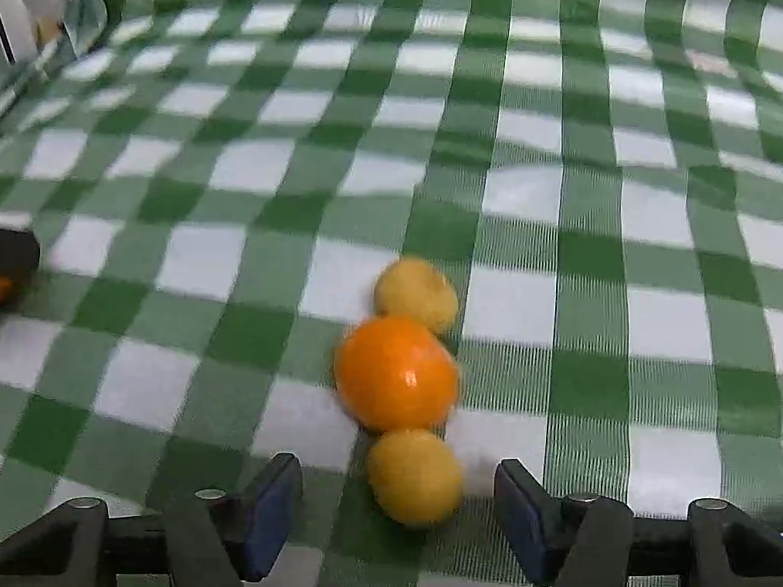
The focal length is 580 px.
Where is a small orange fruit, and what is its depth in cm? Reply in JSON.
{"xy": [398, 378], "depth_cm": 17.2}
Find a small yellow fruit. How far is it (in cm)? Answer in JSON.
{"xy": [415, 476], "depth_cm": 15.9}
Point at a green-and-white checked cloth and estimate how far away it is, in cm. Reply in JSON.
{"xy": [685, 86], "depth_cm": 30.0}
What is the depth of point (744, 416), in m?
0.180
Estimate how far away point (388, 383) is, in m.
0.172
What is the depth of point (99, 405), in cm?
18.7
